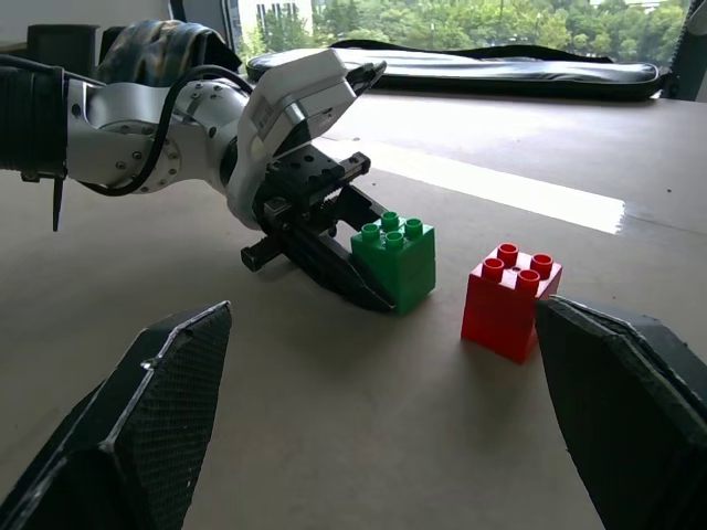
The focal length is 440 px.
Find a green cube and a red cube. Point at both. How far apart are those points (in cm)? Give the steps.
Green cube: pixel (393, 245), depth ≈ 21.5 cm
Red cube: pixel (506, 284), depth ≈ 18.8 cm
Offset in the image plane ≈ 4.9 cm
Depth offset = 21.5 - 18.8 = 2.7 cm
Total distance = √(offset in the image plane² + depth offset²) = √(4.9² + 2.7²) = 5.6 cm
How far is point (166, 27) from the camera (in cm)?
107.7
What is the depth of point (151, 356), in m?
0.070
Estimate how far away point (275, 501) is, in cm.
14.6
